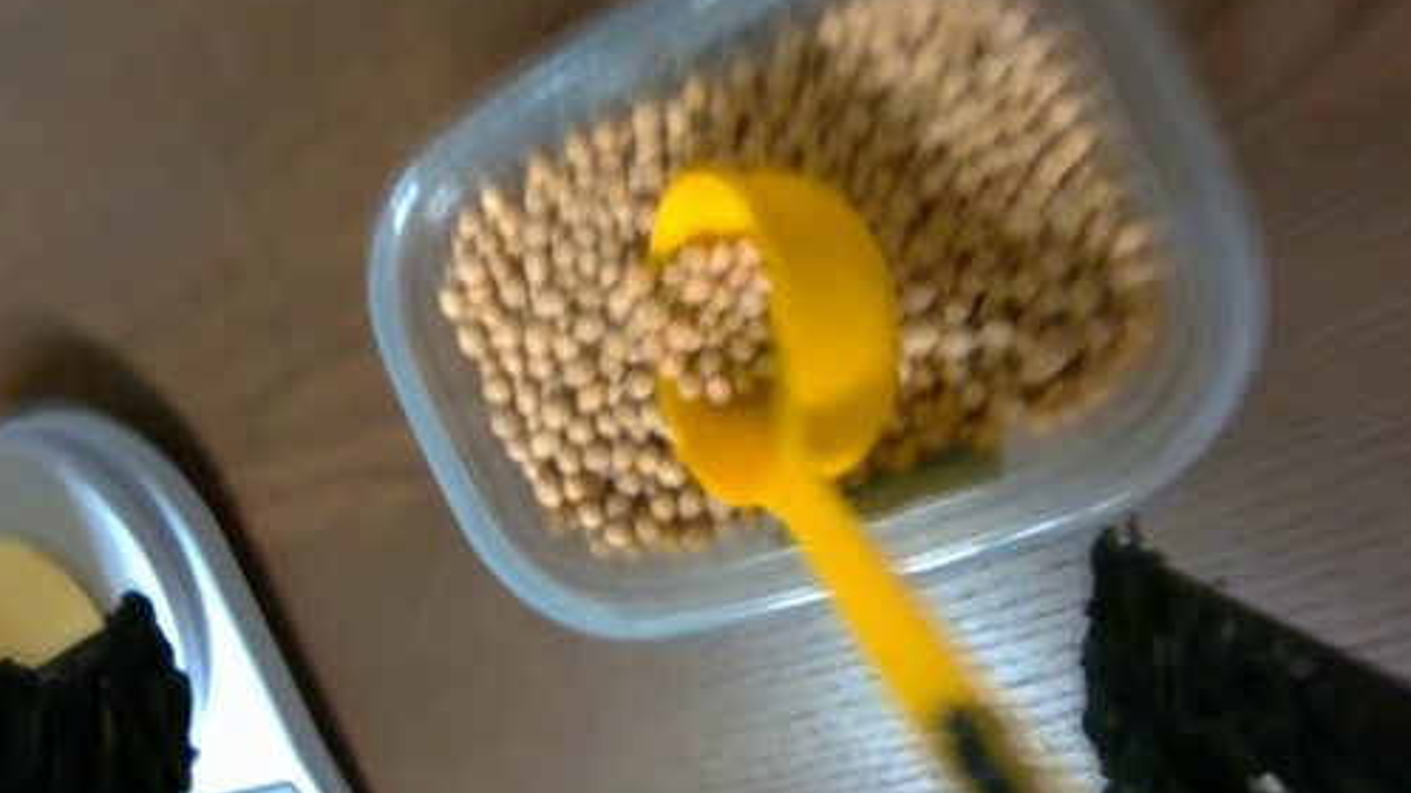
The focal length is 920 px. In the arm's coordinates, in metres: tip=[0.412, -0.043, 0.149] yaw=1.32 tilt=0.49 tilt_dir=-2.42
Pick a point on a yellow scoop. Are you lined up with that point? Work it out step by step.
Yellow scoop: pixel (769, 448)
Spot straight below the gripper: (793, 443)
Gap right in the image ~ -0.005 m
Gap up in the image ~ -0.003 m
Image right, in the arm's axes = (cos(yaw), sin(yaw)) = (cos(1.32), sin(1.32)) = (0.248, 0.969)
Image up, in the arm's axes = (-sin(yaw), cos(yaw)) = (-0.969, 0.248)
Move = gap right * image right + gap up * image up = -0.005 * (0.248, 0.969) + (-0.003) * (-0.969, 0.248) = (0.002, -0.006) m
Goal = tip + move = (0.412, -0.043) + (0.002, -0.006) = (0.414, -0.049) m
Distance to move = sqrt(0.002**2 + (-0.006)**2) = 0.006 m
Lined up (within 0.02 m)? 0.006 < 0.02, so yes
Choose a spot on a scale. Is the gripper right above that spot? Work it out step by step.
Scale: pixel (63, 482)
Spot straight below the gripper: (793, 443)
Gap right in the image ~ -0.260 m
Gap up in the image ~ -0.056 m
Image right, in the arm's axes = (cos(yaw), sin(yaw)) = (cos(1.32), sin(1.32)) = (0.248, 0.969)
Image up, in the arm's axes = (-sin(yaw), cos(yaw)) = (-0.969, 0.248)
Move = gap right * image right + gap up * image up = -0.260 * (0.248, 0.969) + (-0.056) * (-0.969, 0.248) = (-0.010, -0.266) m
Goal = tip + move = (0.412, -0.043) + (-0.010, -0.266) = (0.402, -0.309) m
Distance to move = sqrt((-0.010)**2 + (-0.266)**2) = 0.266 m
Lined up (within 0.02 m)? 0.266 >= 0.02, so no
